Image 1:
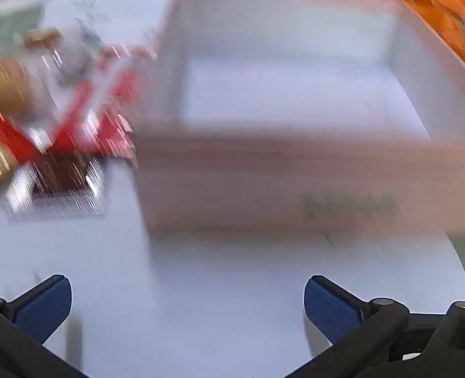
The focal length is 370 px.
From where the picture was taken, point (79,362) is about six inches away.
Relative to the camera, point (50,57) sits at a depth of twelve inches.
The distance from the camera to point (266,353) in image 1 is six inches.
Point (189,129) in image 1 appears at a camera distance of six inches.
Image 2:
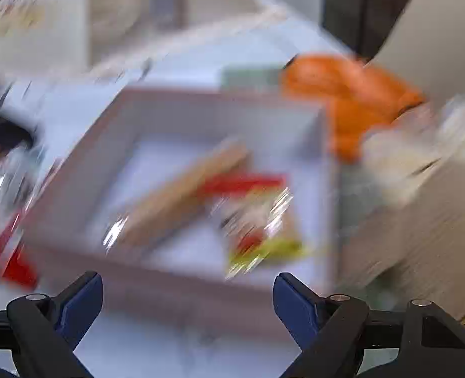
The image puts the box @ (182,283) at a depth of eight inches.
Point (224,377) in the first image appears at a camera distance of six inches.
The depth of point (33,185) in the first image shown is eight inches.
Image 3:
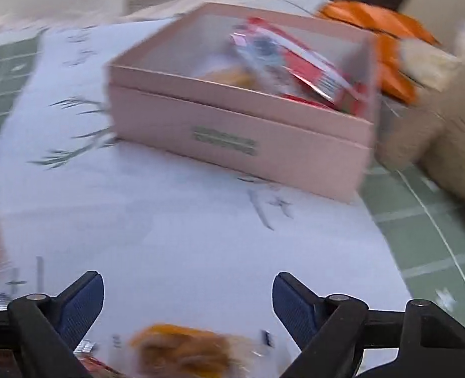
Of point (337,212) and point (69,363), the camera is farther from point (337,212).
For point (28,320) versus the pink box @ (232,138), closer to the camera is point (28,320).
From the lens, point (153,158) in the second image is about fourteen inches away.
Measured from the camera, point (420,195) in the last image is eleven inches away.
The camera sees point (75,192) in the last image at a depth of ten inches.
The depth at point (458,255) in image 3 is nine inches.
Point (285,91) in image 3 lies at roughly twelve inches from the camera.
